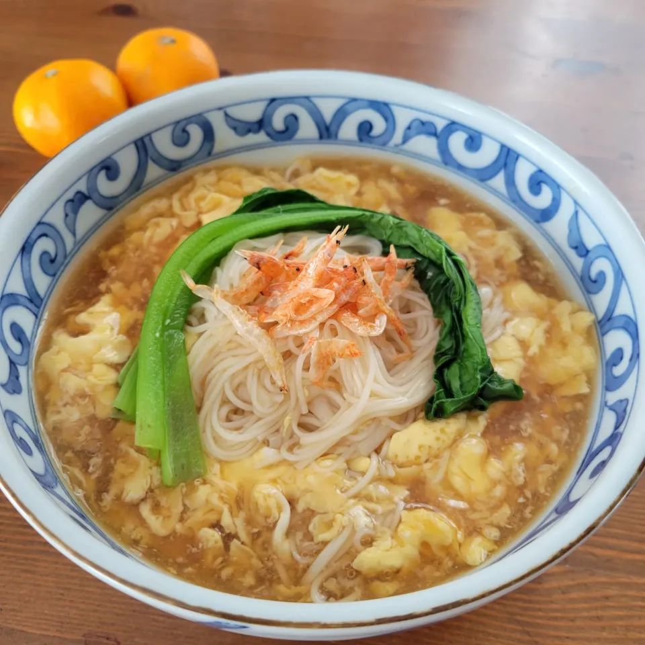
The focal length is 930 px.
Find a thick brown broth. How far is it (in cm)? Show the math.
Location: (434, 486)
Edge pixels: (39, 393), (587, 413)
Span in pixels = √((587 − 39)² + (413 − 393)²) = 548 px
Actual span ≈ 17.6 cm
Depth = focal length × actual span / span in pixels = 930 × 17.6 / 548 = 29.9 cm
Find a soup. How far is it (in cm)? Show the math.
Location: (317, 385)
Edge pixels: (35, 377), (591, 385)
Span in pixels = √((591 − 35)² + (385 − 377)²) = 556 px
Actual span ≈ 18.0 cm
Depth = focal length × actual span / span in pixels = 930 × 18.0 / 556 = 30.1 cm
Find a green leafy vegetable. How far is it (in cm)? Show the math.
Location: (273, 218)
Edge pixels: (125, 366), (475, 289)
Span in pixels = √((475 − 125)² + (366 − 289)²) = 358 px
Actual span ≈ 11.8 cm
Depth = focal length × actual span / span in pixels = 930 × 11.8 / 358 = 30.7 cm
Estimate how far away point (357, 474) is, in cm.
29.2
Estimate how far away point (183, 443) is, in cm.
28.9
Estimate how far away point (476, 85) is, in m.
0.43
